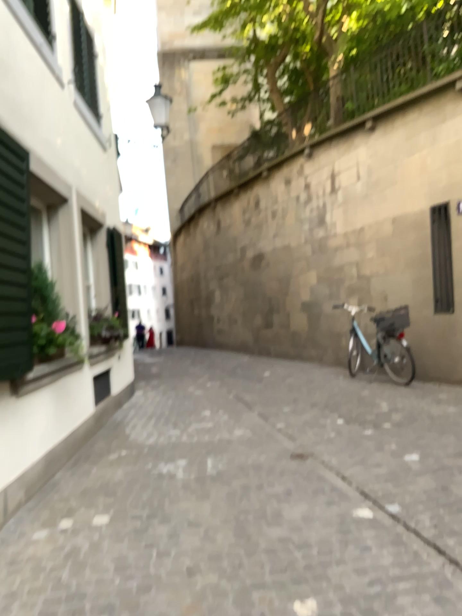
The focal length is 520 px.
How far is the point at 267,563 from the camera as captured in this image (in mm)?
2480

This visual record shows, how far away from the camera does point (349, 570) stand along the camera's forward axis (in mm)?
2410

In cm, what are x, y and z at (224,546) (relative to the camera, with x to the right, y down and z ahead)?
(-3, 125, 265)

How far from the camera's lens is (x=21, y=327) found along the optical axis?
3143 millimetres

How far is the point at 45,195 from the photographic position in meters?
4.62

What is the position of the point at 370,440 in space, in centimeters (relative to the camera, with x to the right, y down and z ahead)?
(108, 106, 398)

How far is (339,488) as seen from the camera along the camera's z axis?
3.43m

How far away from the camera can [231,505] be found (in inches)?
124

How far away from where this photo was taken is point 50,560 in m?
2.60

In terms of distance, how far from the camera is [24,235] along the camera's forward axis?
3154 millimetres

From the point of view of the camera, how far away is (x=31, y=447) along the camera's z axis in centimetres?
347

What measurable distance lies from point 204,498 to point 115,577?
0.95m

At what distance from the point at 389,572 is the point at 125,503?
159 centimetres

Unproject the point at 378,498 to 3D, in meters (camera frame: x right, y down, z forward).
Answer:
(0.91, 1.21, 3.21)

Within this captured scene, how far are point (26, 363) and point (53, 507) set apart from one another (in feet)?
2.94

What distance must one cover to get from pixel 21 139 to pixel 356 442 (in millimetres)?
3274
